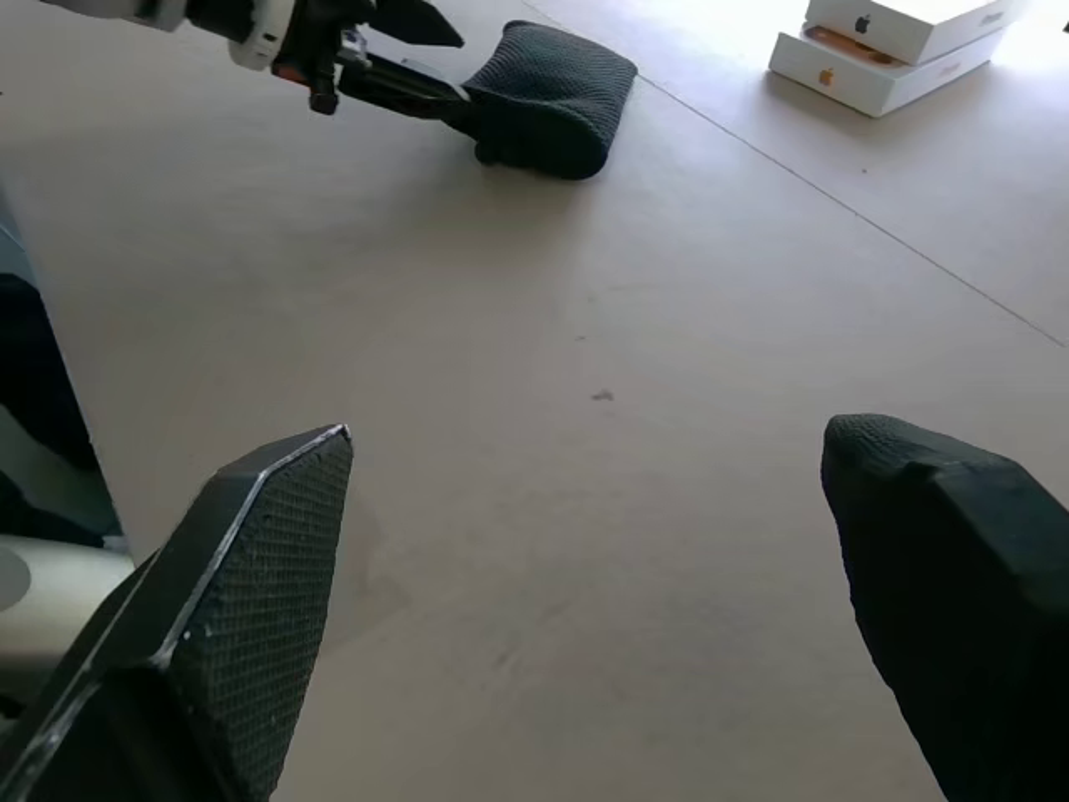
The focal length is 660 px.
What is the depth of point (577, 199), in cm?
36.7
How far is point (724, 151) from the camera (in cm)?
40.1
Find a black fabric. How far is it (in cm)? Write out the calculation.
Location: (552, 91)
Endpoints: (472, 78), (617, 128)
Size in the image = √((617 − 472)² + (128 − 78)²) = 153 px
Physical size ≈ 9.1 cm
Distance = focal length × physical size ÷ size in the image = 660 × 9.1 ÷ 153 = 39.3 cm
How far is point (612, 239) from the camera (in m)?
0.34
